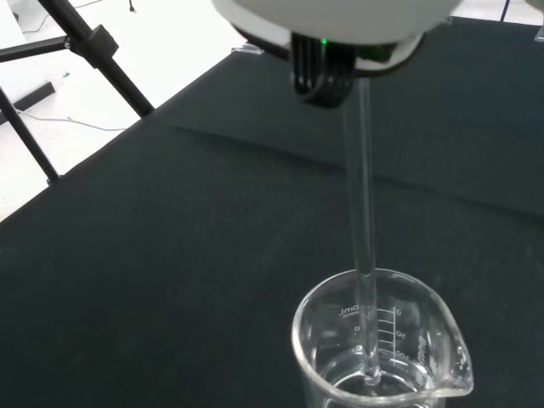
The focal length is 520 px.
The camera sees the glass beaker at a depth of 25.1 cm.
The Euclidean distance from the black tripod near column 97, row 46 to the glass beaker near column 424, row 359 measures 45.8 cm.
